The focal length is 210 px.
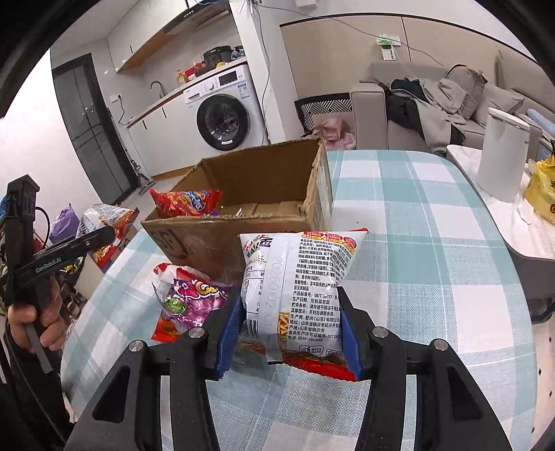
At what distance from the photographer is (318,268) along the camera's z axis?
0.361 ft

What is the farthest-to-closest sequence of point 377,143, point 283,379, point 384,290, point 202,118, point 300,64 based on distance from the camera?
1. point 300,64
2. point 202,118
3. point 377,143
4. point 384,290
5. point 283,379

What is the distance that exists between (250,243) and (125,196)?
323.5 centimetres

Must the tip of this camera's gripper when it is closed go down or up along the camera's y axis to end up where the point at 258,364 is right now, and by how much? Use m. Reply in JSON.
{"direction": "down", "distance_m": 0.084}

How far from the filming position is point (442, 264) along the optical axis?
209 millimetres

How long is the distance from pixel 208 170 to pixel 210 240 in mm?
203

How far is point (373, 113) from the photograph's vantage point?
40.12 inches

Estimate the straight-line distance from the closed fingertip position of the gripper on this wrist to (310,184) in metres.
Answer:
0.101

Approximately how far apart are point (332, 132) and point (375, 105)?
880 millimetres

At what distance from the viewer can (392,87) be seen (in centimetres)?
106.3

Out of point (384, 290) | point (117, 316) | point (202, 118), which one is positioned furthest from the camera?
point (202, 118)

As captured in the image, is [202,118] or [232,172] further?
[202,118]

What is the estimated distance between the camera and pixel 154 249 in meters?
0.371

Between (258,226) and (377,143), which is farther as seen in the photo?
(377,143)

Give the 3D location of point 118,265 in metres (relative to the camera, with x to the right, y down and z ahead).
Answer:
(-0.384, 0.056, 0.370)

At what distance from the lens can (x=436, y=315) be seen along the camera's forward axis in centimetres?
16.9

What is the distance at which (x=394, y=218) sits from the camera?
285 millimetres

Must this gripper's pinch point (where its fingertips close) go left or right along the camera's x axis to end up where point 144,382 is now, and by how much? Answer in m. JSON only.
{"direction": "left", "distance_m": 0.051}

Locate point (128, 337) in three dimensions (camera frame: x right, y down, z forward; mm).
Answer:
(-235, 144, 226)

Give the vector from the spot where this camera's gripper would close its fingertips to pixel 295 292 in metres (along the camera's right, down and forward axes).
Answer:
(0.003, -0.010, -0.024)

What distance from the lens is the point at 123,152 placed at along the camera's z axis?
7.021ft

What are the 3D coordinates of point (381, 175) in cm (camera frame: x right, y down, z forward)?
(18.8, -12.9, 37.9)

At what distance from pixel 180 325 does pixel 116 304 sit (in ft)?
0.832

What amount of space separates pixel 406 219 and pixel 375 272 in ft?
0.372

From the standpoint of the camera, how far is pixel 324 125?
1.873m

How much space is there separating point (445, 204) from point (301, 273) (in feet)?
1.051

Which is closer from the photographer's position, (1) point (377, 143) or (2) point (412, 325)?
(2) point (412, 325)
